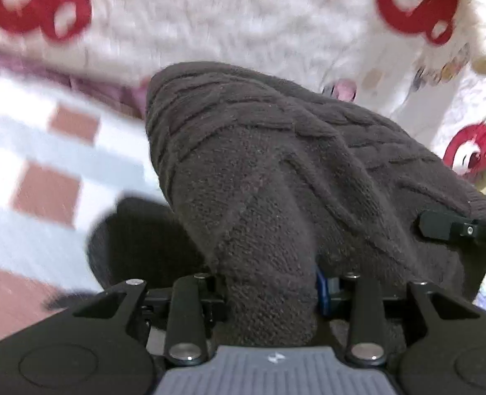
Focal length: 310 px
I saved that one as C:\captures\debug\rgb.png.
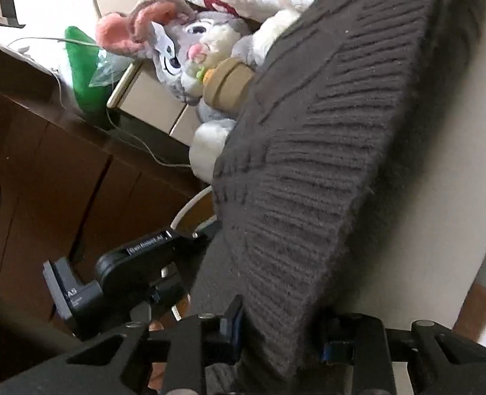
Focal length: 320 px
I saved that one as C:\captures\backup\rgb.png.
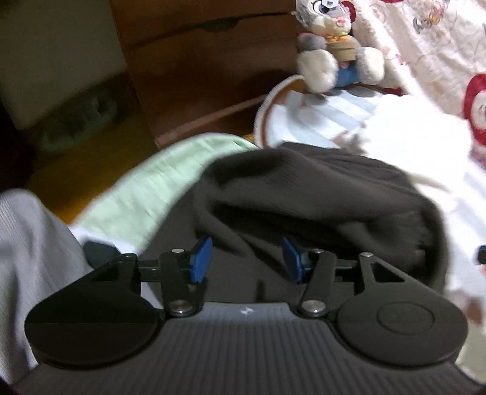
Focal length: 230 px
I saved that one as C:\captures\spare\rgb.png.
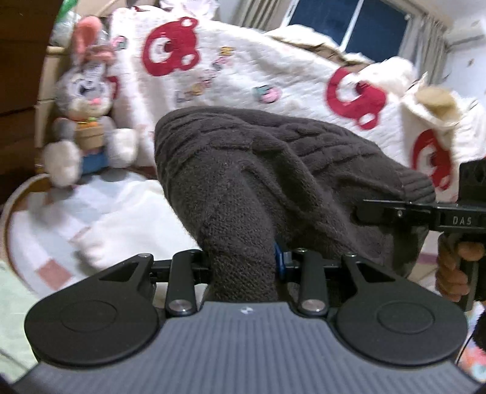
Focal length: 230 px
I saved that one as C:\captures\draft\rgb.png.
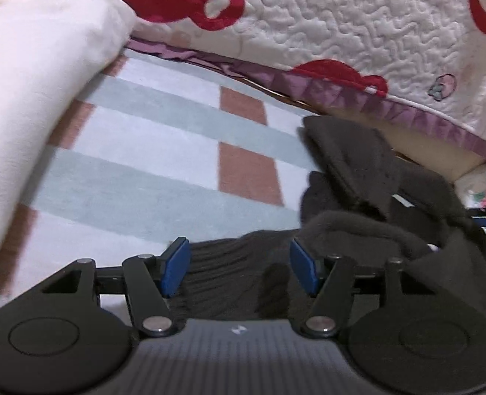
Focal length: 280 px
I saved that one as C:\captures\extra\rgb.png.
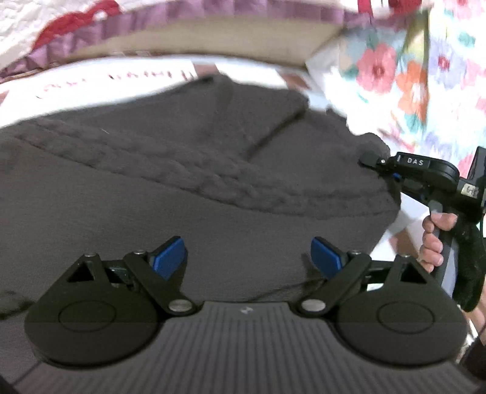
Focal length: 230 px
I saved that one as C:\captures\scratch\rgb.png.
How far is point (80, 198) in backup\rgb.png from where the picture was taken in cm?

50.8 centimeters

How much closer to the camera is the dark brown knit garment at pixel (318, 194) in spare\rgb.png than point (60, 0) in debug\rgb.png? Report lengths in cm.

11.8 centimeters

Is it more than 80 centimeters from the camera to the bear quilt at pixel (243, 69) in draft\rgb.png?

No

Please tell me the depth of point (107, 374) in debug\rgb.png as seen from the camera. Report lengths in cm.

5.2 centimeters

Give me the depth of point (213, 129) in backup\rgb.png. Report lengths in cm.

53.1 centimeters

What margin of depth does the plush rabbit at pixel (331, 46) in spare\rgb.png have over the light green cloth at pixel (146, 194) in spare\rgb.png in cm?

13.3 centimeters

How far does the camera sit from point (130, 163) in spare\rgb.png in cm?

48.3 centimeters

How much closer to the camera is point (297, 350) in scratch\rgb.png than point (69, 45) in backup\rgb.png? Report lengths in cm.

58.9 centimeters

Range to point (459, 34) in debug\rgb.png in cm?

43.7 centimeters

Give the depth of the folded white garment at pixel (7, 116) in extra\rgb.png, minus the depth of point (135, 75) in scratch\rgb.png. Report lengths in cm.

-20.5 centimeters

